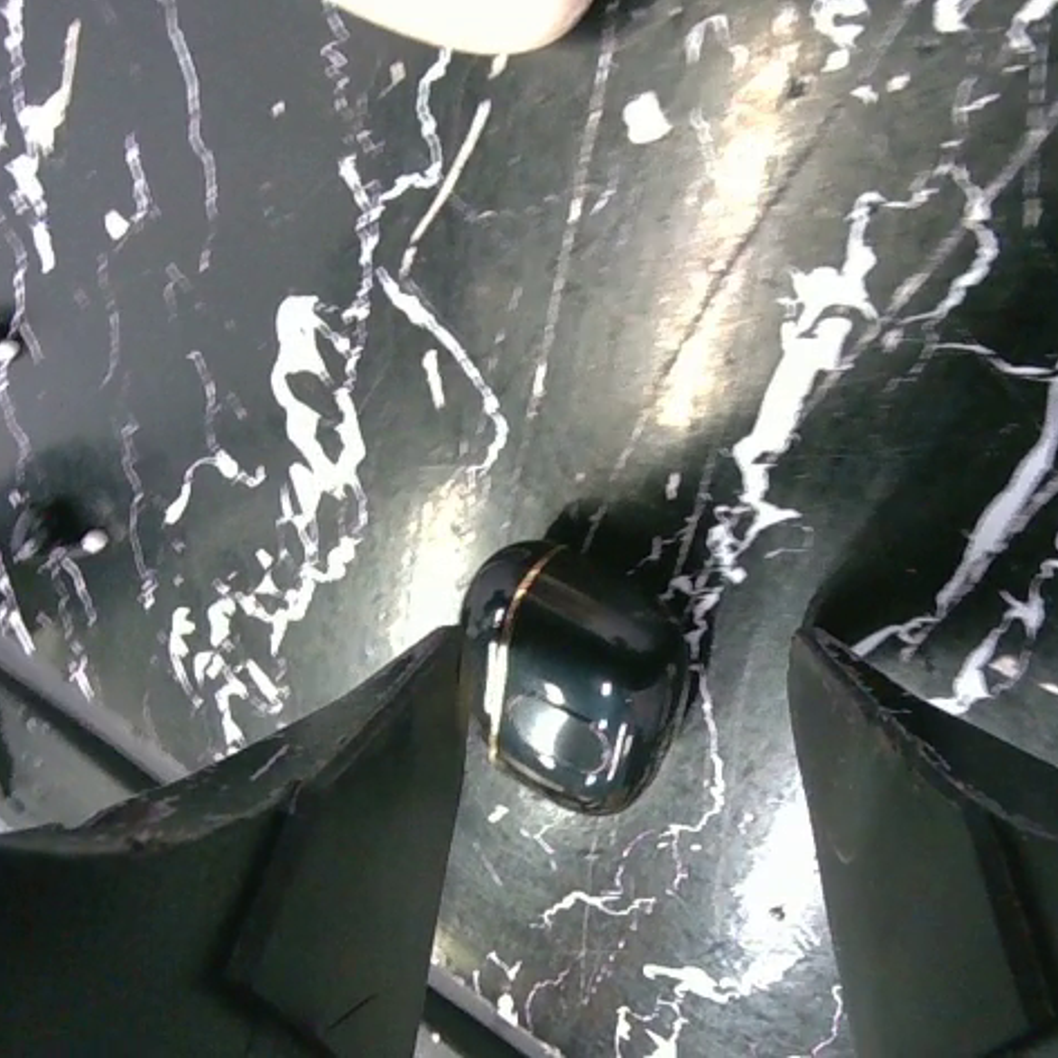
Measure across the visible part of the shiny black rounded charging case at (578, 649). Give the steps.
Actual size: about 4.0 cm
Edges: (511, 772), (617, 579)
Apparent size = sqrt((617 - 511)^2 + (772 - 579)^2) = 220 px
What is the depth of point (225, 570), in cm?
23.5
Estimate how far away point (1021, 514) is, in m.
0.123
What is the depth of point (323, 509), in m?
0.202
